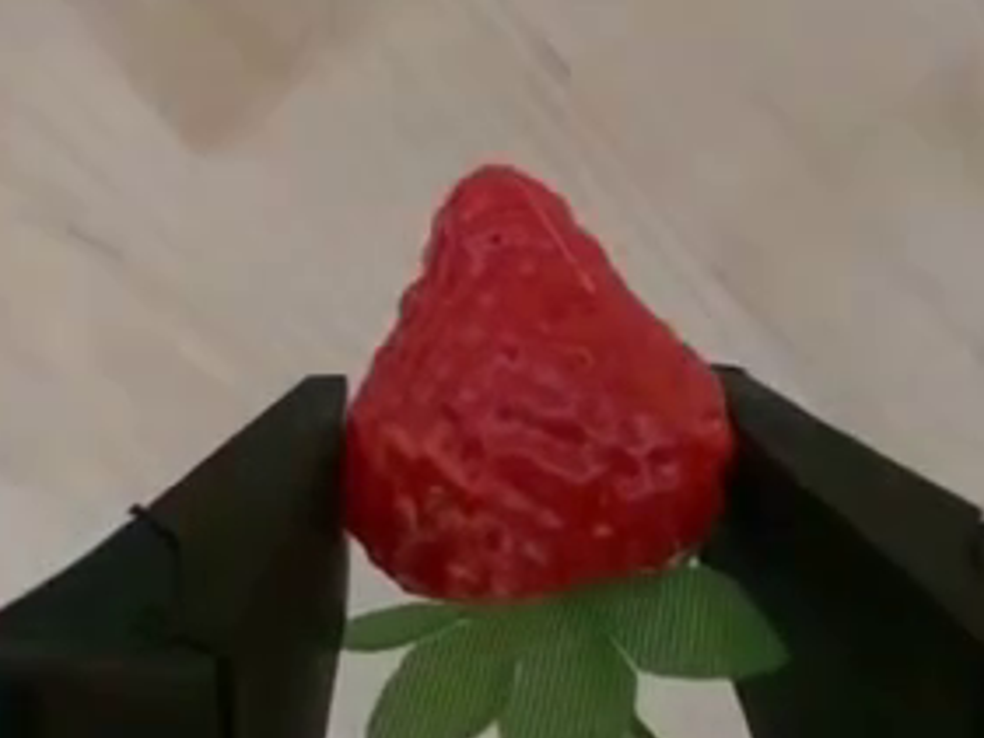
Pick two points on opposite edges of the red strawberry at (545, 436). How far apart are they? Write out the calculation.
Real span ≈ 2.8 cm
Edge pixels: (473, 599), (618, 273)
Apparent span = √((618 − 473)² + (599 − 273)²) = 357 px
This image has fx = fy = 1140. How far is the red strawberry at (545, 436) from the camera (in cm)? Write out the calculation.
Distance from the camera = focal length × real span ÷ apparent span = 1140 × 2.8 ÷ 357 = 8.9 cm
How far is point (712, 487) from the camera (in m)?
0.087
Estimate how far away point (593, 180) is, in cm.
15.2
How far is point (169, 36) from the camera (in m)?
0.158
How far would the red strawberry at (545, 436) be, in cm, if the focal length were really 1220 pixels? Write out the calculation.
Distance from the camera = focal length × real span ÷ apparent span = 1220 × 2.8 ÷ 357 = 9.6 cm
